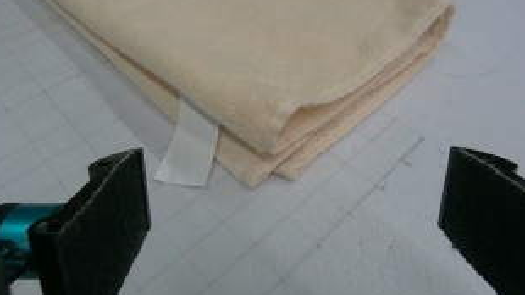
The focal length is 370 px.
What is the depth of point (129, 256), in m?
0.089
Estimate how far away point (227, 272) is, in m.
0.161
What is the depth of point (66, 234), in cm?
6.5
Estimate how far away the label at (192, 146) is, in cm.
21.9
